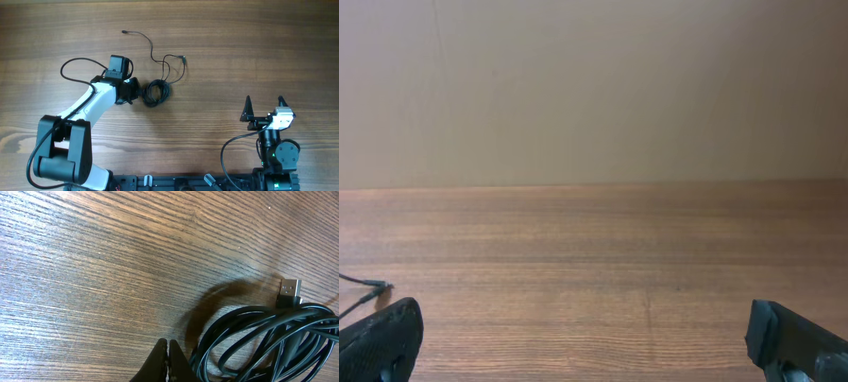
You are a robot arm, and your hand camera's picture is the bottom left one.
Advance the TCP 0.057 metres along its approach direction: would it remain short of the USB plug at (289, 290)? Nope.
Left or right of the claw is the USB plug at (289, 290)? right
